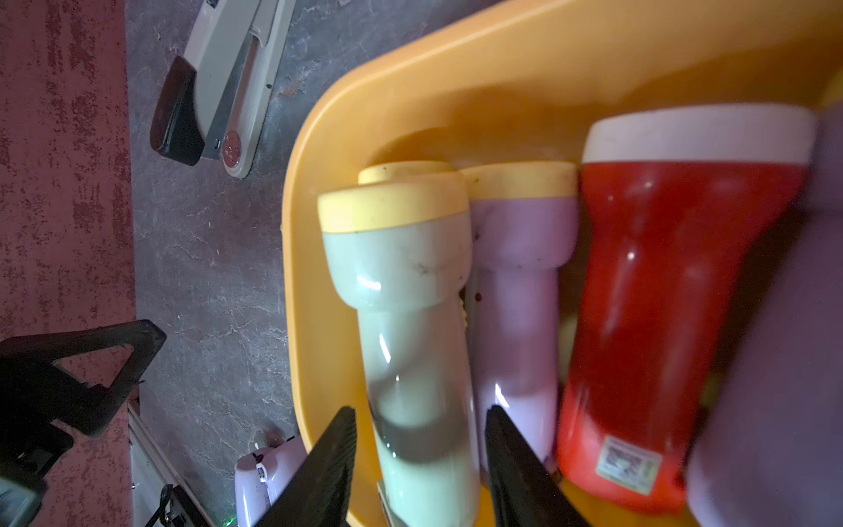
**Check the distance from my fingertips to the tray near (455,91).**
10.4 centimetres

**What's the depth of the green flashlight near (411,319) in this frame?**
8.4 centimetres

**Please state the horizontal and vertical adjustment that aligns the gripper's axis with the green flashlight near (411,319).**
left: 0.2 centimetres; up: 3.6 centimetres

